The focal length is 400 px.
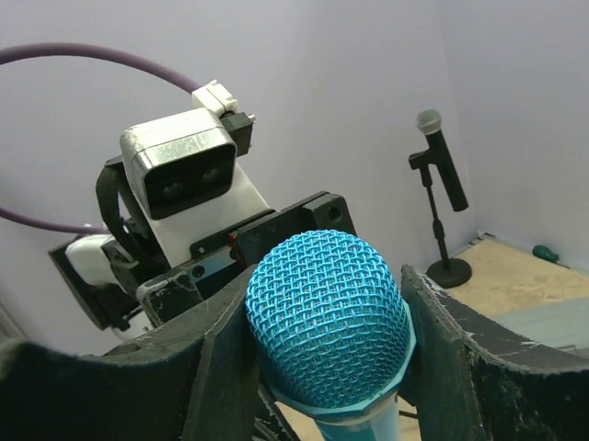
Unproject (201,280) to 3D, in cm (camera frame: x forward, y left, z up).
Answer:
(19.9, 4.5, -2.9)

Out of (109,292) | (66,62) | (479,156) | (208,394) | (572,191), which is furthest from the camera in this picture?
(479,156)

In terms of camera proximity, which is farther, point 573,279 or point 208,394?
point 573,279

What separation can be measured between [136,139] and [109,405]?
0.148 m

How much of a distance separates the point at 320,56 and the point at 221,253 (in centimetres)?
71.8

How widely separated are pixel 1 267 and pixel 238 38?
1.920 ft

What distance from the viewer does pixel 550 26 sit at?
2.125 feet

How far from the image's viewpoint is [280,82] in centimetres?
81.2

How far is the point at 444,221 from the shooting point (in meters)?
1.041

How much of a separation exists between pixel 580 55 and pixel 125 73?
0.775 meters

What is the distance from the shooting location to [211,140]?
0.182 m

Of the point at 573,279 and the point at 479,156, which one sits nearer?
the point at 573,279

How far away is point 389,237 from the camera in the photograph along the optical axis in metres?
0.991

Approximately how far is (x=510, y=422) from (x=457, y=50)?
3.201ft

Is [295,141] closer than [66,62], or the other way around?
[66,62]

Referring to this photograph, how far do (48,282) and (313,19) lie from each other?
2.320 ft

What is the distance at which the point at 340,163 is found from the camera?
2.952 feet

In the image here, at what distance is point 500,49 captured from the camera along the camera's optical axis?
0.765 m

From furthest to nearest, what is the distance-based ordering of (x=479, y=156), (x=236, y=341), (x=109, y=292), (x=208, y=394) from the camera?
(x=479, y=156) > (x=109, y=292) > (x=236, y=341) > (x=208, y=394)

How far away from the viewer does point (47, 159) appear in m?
0.719

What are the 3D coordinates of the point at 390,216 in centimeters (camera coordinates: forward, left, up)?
(97.9, -24.1, 1.0)

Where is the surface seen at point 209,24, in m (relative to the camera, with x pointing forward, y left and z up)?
(0.747, 0.152, 0.356)

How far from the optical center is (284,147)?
849 millimetres
